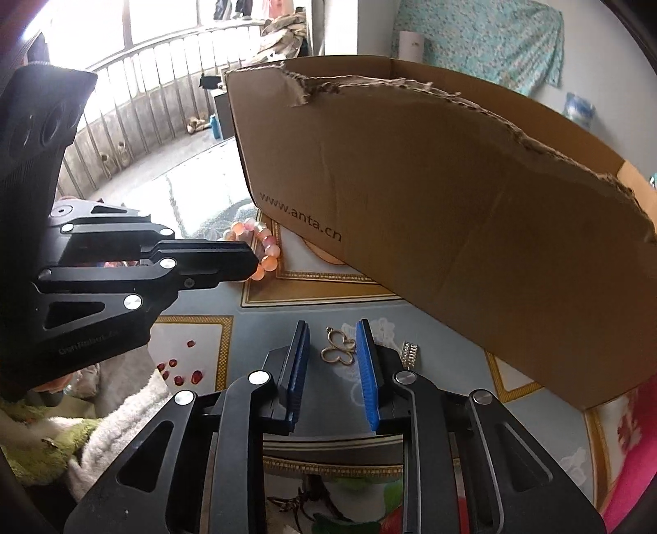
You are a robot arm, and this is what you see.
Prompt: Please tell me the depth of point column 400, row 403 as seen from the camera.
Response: Around 0.070 m.

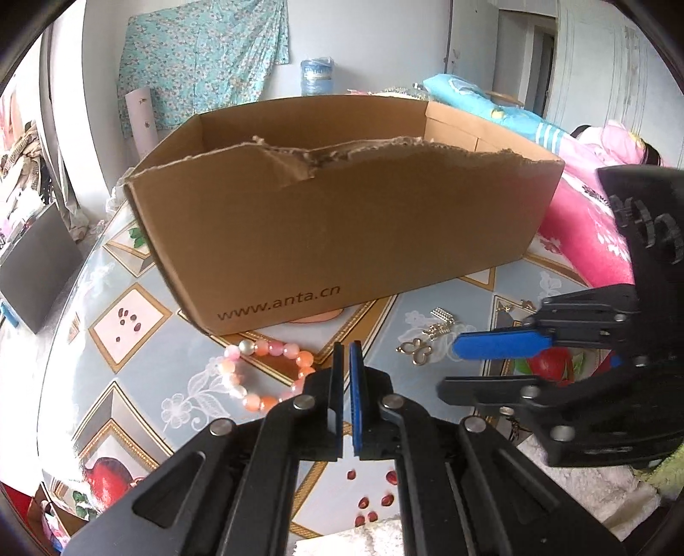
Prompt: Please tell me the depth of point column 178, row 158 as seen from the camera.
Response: Around 0.143 m.

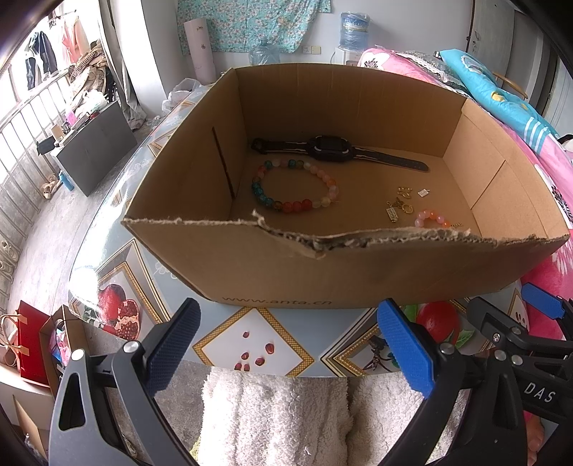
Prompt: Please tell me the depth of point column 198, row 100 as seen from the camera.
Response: Around 0.398 m.

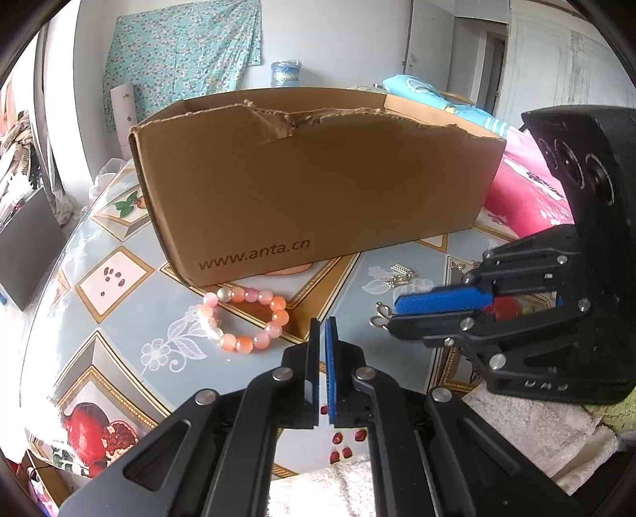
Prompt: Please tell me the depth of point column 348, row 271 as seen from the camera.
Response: Around 0.181 m.

